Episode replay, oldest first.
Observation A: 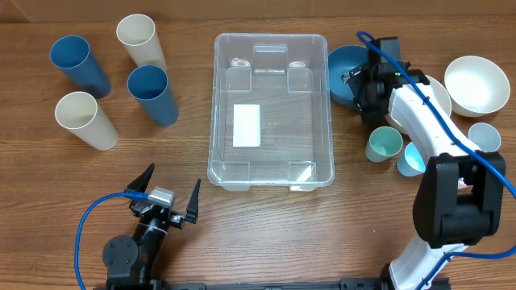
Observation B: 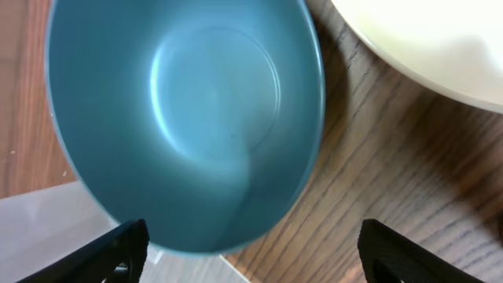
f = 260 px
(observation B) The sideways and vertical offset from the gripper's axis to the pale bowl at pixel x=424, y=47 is 9cm right and 6cm up.
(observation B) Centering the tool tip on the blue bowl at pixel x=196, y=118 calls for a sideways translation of 4cm left.
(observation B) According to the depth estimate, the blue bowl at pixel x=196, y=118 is 19cm from the camera.
